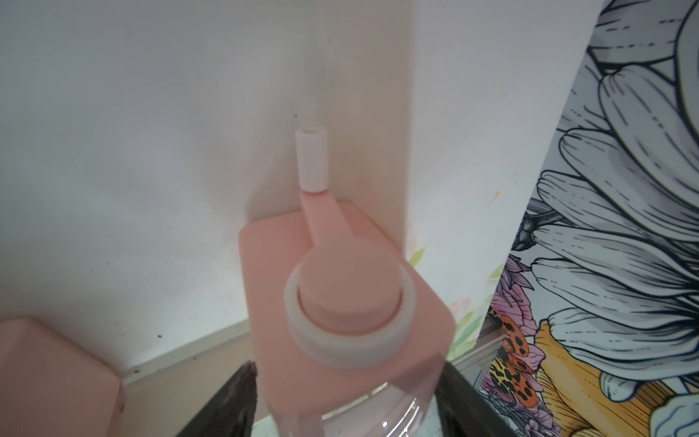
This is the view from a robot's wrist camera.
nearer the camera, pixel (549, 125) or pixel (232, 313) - pixel (232, 313)
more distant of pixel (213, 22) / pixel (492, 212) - pixel (492, 212)
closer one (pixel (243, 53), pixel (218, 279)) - pixel (243, 53)
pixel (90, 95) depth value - 71 mm
